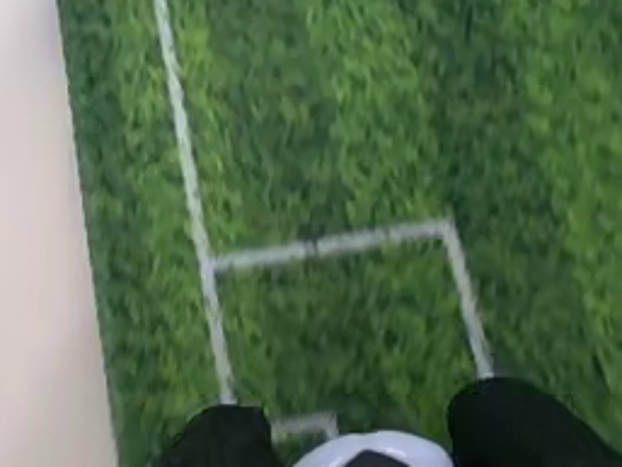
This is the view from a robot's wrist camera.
**Question:** Give me the depth of the spot at pixel <90, 27>.
**Answer:** approximately 13.2cm

**Question:** Which one is farther, camera-wise: the spot at pixel <260, 383> or the spot at pixel <565, 444>?
**Answer:** the spot at pixel <260, 383>

**Question:** How much distance separates the camera from the spot at pixel <393, 330>?
**Answer:** approximately 11.6cm

